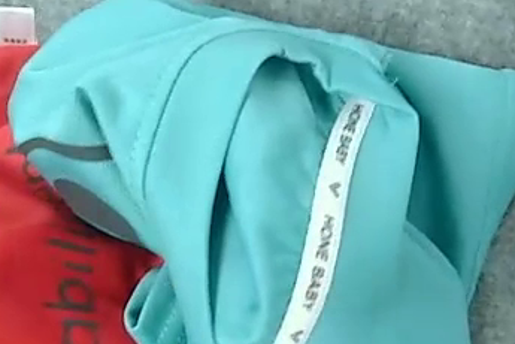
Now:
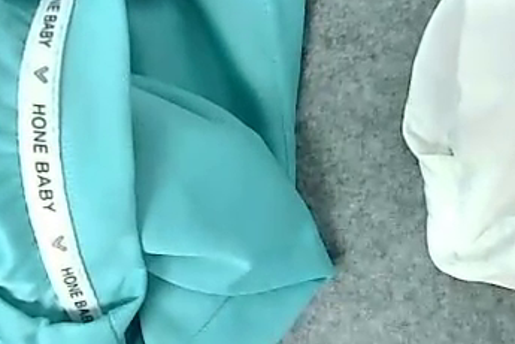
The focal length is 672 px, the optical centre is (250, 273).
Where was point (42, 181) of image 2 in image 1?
[313, 284]
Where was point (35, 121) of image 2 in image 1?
[323, 230]
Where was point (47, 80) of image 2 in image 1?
[338, 195]
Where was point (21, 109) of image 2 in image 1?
[314, 216]
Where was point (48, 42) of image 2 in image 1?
[342, 160]
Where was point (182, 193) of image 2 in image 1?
[400, 321]
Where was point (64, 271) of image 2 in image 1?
out of view
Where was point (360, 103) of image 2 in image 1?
out of view
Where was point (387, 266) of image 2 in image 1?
out of view
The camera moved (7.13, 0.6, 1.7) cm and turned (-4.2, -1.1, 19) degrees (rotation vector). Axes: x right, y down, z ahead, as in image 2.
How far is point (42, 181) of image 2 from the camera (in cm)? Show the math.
Same point in image 1: (313, 284)
Lens distortion: small
With the camera's turn undone = (313, 284) rotated by (4.2, 1.1, -19) degrees = (318, 212)
Shift in x = 318 - 42 = 276 px
Pixels from centre = 318 - 250 = 68 px
Depth = (focal length * move right - pixels from centre * move ahead) / shift = (672 * 7.13 - 68 * 1.7) / 276 = (4791.36 - 115.6) / 276 = 4675.76 / 276 = 16.9 cm
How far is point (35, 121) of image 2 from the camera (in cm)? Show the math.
Same point in image 1: (323, 230)
Lens distortion: small
With the camera's turn undone = (323, 230) rotated by (4.2, 1.1, -19) degrees = (310, 157)
Shift in x = 310 - 35 = 275 px
Pixels from centre = 310 - 250 = 60 px
Depth = (focal length * move right - pixels from centre * move ahead) / shift = (672 * 7.13 - 60 * 1.7) / 275 = (4791.36 - 102) / 275 = 4689.36 / 275 = 17.1 cm
